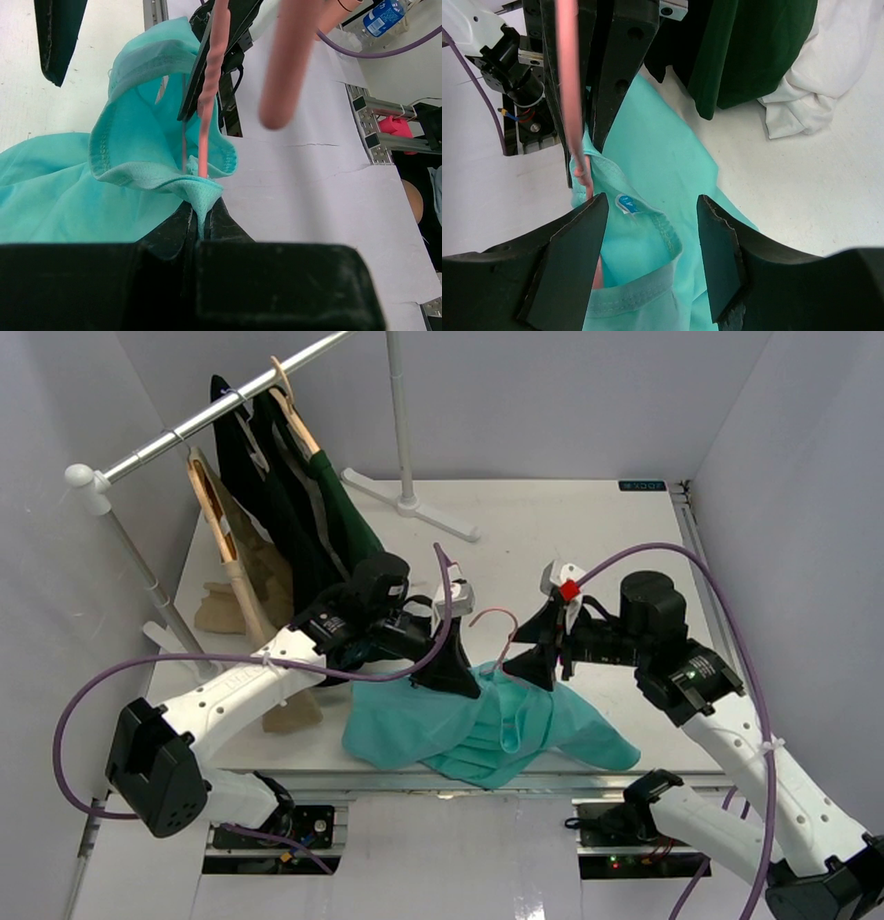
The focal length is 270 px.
Q: camera to the dark green garment at (746, 48) distance pls
Measure in centimeters.
A: About 32.7 centimetres.
Q: I'm trying to tell which is farther from the camera, the spot at (526, 88) or the white cloth at (815, 76).
A: The spot at (526, 88) is farther.
Q: ok so the spot at (480, 63) and the spot at (771, 70), which one is further away from the camera in this shot
A: Farther: the spot at (480, 63)
Q: The spot at (836, 217) vs the spot at (536, 261): is the first one farther from the camera? (Y/N)
A: Y
Q: Report the depth value at the spot at (848, 232). Measure in centimeters.
A: It's 37.3 centimetres away.
Q: Estimate the distance between the camera and the spot at (788, 64). Measure in centimeters.
A: Close to 33.8 centimetres.
